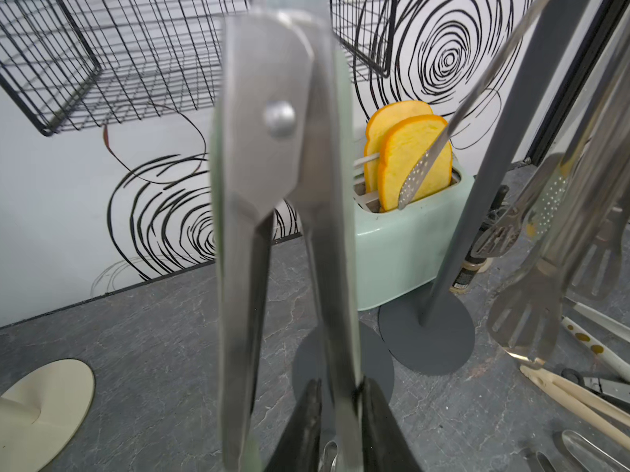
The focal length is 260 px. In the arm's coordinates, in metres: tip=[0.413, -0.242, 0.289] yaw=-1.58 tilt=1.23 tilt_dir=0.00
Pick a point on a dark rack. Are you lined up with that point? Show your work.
Dark rack: pixel (91, 63)
Where the gripper would land if lowered vertically: (339, 388)
Gap right in the image ≈ -0.257 m
Gap up in the image ≈ 0.285 m
Image right, in the arm's axes = (cos(yaw), sin(yaw)) = (cos(-1.58), sin(-1.58)) = (-0.009, -1.000)
Image up, in the arm's axes = (-sin(yaw), cos(yaw)) = (1.000, -0.009)
Move = gap right × image right + gap up × image up = -0.257 × (-0.009, -1.000) + 0.285 × (1.000, -0.009) = (0.287, 0.254) m
Goal = tip + move = (0.413, -0.242) + (0.287, 0.254) = (0.700, 0.012) m
Distance to move = √(0.287² + 0.254²) = 0.383 m
Lined up (within 0.02 m)? 0.383 ≥ 0.02, so no
